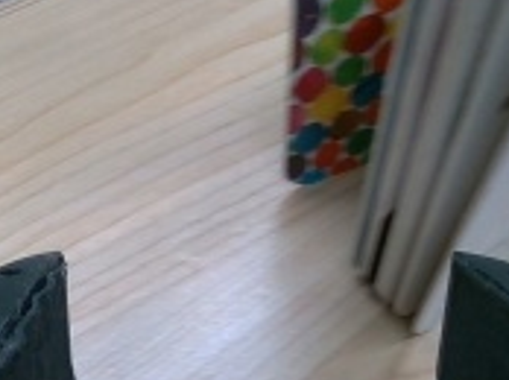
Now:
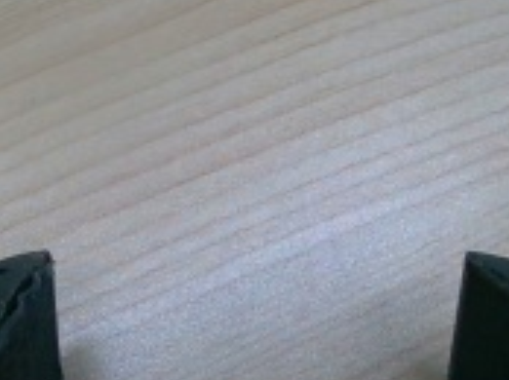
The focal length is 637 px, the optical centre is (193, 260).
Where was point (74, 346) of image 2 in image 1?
out of view
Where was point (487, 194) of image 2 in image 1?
[165, 304]
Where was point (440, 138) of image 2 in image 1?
[133, 260]
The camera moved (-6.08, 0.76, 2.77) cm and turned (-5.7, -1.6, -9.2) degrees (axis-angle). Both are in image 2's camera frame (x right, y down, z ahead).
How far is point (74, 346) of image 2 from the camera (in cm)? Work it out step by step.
Same point in image 1: out of view, so can't triangulate
Depth by eye ≈ 10.9 cm
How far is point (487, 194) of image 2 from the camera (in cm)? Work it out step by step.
Same point in image 1: (165, 304)
Lens distortion: small
Corrected for the turn = (165, 304) rotated by (5.7, 1.6, 9.2) degrees = (181, 237)
Disparity in x = 181 - 487 = -306 px
Pixels from centre = 181 - 193 = -12 px
Depth = (focal length · move right - pixels from centre · move ahead) / disparity = (637 · (-6.08) - (-12) · 2.77) / (-306) = (-3872.96 - (-33.24)) / (-306) = -3839.72 / (-306) = 12.5 cm
